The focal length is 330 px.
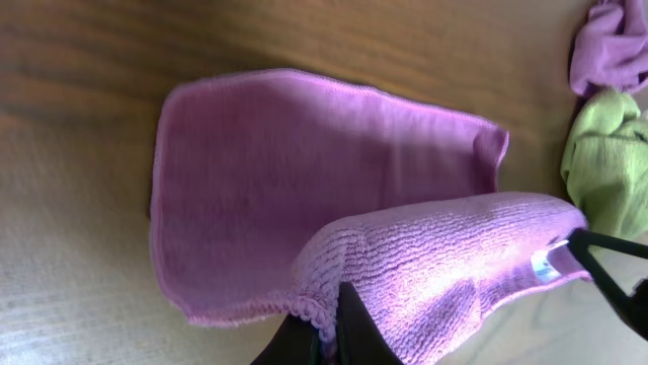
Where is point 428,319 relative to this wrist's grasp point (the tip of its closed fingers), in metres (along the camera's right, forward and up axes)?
(0.050, 0.060, -0.031)

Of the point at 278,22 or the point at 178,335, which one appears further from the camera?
the point at 278,22

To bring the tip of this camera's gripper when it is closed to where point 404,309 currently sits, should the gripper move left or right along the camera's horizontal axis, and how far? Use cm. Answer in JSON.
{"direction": "right", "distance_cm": 3.5}

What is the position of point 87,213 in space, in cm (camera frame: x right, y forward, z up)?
(-11.2, 15.2, -1.4)

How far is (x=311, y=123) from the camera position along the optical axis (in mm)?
217

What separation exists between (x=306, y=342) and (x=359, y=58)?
213 millimetres

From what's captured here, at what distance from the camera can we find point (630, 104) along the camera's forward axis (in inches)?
17.27

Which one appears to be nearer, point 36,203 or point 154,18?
point 36,203

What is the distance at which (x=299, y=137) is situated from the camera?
0.21m

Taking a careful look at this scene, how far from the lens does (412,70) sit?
0.872 feet

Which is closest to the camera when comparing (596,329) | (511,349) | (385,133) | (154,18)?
(154,18)

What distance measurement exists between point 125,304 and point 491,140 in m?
0.32

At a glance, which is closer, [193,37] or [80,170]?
[80,170]

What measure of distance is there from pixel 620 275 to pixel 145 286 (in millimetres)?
328

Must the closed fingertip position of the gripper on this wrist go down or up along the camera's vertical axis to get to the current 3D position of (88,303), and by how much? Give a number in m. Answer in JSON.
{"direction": "down", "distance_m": 0.023}

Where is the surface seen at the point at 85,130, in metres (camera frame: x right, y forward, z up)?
(-0.111, 0.150, 0.024)

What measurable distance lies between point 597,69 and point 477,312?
0.41m

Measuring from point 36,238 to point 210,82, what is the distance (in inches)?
4.25

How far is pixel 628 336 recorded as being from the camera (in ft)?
1.96

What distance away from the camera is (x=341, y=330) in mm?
67

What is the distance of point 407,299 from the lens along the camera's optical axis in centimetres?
14.6

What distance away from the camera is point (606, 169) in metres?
0.40

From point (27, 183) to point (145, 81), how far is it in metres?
0.07

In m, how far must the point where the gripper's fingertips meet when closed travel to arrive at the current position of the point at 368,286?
0.04

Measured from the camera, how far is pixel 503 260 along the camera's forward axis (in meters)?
0.21

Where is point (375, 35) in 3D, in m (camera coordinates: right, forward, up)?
(0.036, 0.243, 0.109)

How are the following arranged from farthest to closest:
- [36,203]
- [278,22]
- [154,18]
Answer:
[278,22], [154,18], [36,203]
